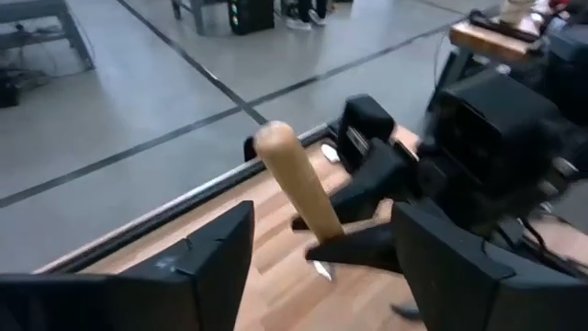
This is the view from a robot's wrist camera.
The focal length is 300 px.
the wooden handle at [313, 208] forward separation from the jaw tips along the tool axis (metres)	0.032
